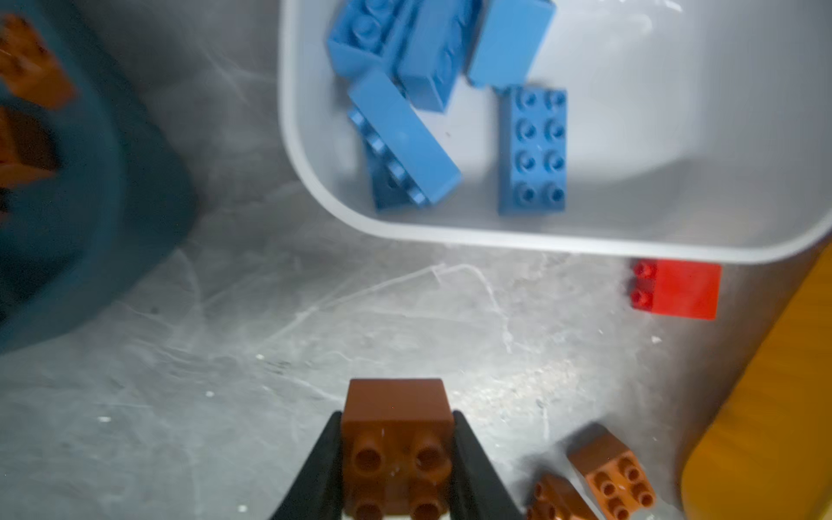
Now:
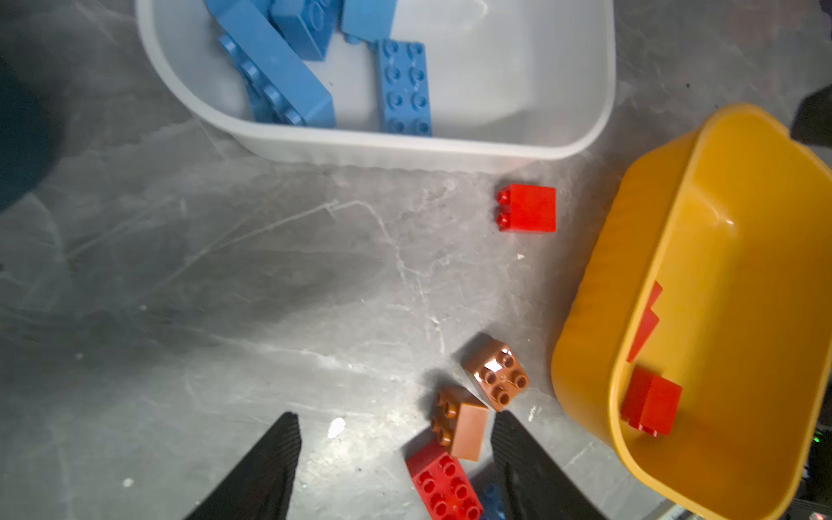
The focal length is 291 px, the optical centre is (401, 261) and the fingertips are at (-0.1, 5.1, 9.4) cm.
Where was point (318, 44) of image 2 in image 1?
[441, 97]
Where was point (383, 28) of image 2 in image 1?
[519, 74]
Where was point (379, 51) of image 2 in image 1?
[510, 99]
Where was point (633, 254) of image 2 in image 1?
out of view
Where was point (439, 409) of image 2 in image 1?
[538, 502]
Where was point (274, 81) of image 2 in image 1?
[400, 158]
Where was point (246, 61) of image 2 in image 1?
[372, 134]
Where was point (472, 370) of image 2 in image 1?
[583, 469]
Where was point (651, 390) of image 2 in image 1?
out of view
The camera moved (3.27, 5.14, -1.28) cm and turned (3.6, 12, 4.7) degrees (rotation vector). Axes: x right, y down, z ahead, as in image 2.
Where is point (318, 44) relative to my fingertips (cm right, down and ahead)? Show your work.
Match in image 1: (441, 97)
Lens distortion: small
Without the rotation = (441, 97) rotated by (-3.6, -12, -4.7) degrees = (367, 120)
Parallax in y = 120 - 44 = 76 px
Pixels from centre = 120 - 261 = -141 px
Depth = (focal length · move down - pixels from centre · move ahead) / parallax = (291 · 5.14 - (-141) · (-1.28)) / 76 = (1495.74 - 180.48) / 76 = 1315.26 / 76 = 17.3 cm
Right of the camera ≈ -5.0 cm
Down from the camera ≈ -12.1 cm
Offset = (right, down, depth) - fingertips = (-5.0, -12.1, 17.3) - (-0.1, 5.1, 9.4) = (-4.9, -17.2, 7.9) cm
Is that point where the fingertips would close? no
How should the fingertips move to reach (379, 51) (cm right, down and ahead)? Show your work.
Match in image 1: (510, 99)
Lens distortion: small
Without the rotation = (510, 99) rotated by (-3.6, -12, -4.7) degrees = (431, 124)
Parallax in y = 124 - 51 = 73 px
Pixels from centre = 124 - 261 = -137 px
Depth = (focal length · move down - pixels from centre · move ahead) / parallax = (291 · 5.14 - (-137) · (-1.28)) / 73 = (1495.74 - 175.36) / 73 = 1320.38 / 73 = 18.1 cm
Right of the camera ≈ -1.4 cm
Down from the camera ≈ -12.3 cm
Offset = (right, down, depth) - fingertips = (-1.4, -12.3, 18.1) - (-0.1, 5.1, 9.4) = (-1.3, -17.4, 8.7) cm
Is that point where the fingertips would close? no
